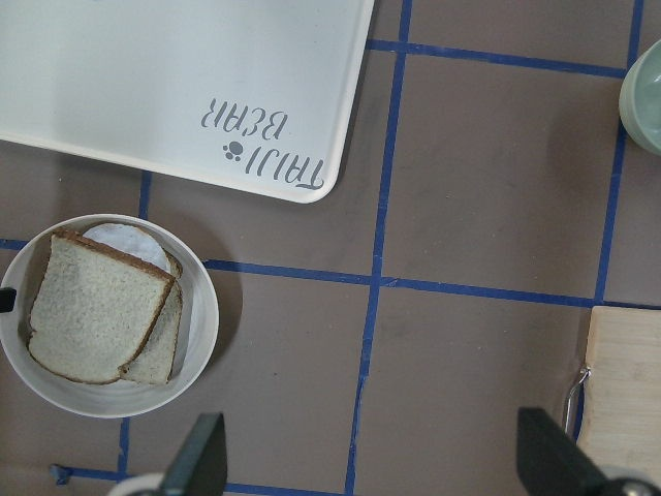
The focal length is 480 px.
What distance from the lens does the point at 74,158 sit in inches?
19.21

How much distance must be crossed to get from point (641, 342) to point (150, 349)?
0.499 m

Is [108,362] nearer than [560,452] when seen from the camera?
No

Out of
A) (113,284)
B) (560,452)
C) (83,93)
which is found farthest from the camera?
(83,93)

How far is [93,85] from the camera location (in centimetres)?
48.0

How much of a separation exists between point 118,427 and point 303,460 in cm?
20.0

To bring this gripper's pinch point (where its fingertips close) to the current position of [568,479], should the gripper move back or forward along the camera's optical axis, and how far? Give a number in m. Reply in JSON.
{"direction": "back", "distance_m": 0.047}

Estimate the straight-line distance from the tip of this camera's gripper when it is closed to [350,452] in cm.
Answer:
38.9

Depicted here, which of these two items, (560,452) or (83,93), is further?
(83,93)

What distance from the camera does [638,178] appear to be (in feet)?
1.624

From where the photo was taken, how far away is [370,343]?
0.505 meters

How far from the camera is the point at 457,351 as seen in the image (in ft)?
1.663

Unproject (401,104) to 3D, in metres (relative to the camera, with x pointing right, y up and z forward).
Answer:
(0.069, 0.145, 0.487)

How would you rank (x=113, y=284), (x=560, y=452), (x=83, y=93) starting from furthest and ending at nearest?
1. (x=83, y=93)
2. (x=113, y=284)
3. (x=560, y=452)

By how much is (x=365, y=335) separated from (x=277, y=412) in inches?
4.91

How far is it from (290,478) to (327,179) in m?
0.321

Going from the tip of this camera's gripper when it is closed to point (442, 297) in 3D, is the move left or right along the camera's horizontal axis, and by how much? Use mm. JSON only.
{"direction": "right", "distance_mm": 103}

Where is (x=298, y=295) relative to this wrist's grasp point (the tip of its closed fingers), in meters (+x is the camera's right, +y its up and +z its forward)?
(-0.047, 0.009, 0.341)

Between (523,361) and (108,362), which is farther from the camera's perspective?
(523,361)

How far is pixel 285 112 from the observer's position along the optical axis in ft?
1.588

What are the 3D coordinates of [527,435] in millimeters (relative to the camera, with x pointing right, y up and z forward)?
(56, -54, 137)

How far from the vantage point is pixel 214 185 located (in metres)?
0.491

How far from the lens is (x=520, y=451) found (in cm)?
14.4

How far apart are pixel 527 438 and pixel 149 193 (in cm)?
44.4

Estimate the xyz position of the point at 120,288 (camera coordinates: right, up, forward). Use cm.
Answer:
(-19.9, -3.8, 45.1)

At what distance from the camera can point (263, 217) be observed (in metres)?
0.494

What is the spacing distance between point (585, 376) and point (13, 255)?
60.8 centimetres
